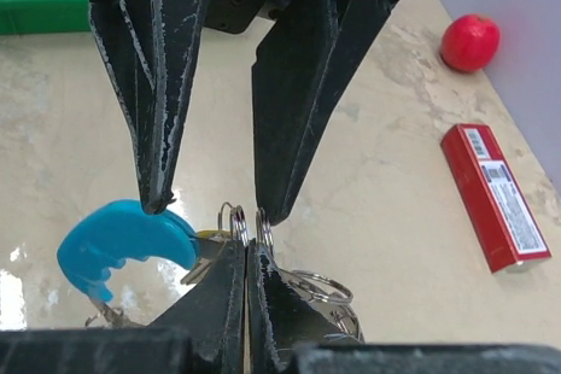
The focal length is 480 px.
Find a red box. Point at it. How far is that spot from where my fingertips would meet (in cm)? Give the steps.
Where the fingertips would meet: at (246, 251), depth ≈ 14.9 cm
Red box: at (508, 232), depth ≈ 52.5 cm
Forward = object depth - fingertip depth = 52.5 - 14.9 = 37.6 cm
Right of the fingertips ≈ 28.9 cm
Down from the fingertips ≈ 2.4 cm
Straight-line distance = √(forward² + right² + down²) = √(37.6² + 28.9² + 2.4²) = 47.5 cm
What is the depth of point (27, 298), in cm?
43.6
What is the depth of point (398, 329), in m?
0.488
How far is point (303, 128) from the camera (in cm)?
14.8
